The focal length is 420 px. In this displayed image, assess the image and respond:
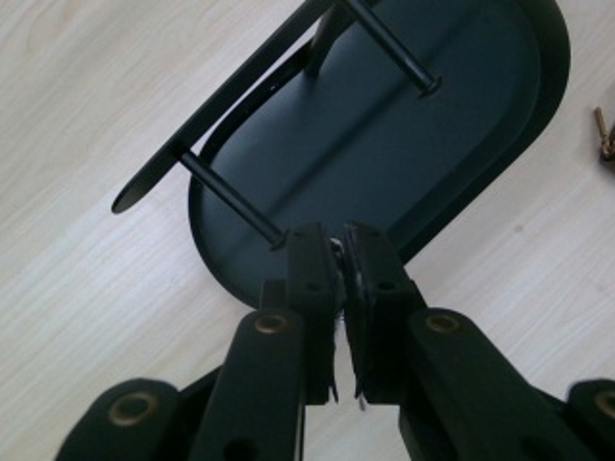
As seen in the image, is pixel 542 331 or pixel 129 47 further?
pixel 542 331

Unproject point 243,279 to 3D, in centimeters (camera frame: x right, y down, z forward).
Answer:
(-4.7, 3.6, 30.2)

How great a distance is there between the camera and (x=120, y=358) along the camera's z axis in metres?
0.299

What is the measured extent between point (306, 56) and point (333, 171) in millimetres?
82

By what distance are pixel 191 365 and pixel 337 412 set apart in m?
0.115

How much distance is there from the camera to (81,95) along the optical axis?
0.286 m

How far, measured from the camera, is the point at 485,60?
0.307 m

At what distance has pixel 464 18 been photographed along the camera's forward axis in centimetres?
30.3

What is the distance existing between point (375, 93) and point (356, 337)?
24.8 centimetres

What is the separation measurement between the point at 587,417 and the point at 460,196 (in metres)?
0.271

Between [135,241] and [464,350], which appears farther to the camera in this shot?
[135,241]

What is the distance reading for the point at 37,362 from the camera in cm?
29.3

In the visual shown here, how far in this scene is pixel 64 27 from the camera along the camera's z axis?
0.925 ft

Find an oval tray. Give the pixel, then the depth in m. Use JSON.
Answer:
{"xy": [387, 135], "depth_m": 0.304}

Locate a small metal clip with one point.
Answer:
(335,252)

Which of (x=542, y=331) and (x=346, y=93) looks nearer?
(x=346, y=93)

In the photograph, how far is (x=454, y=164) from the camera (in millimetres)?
311

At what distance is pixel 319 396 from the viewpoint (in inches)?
3.22

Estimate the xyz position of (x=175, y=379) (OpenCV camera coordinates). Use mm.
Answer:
(-97, 110, 303)
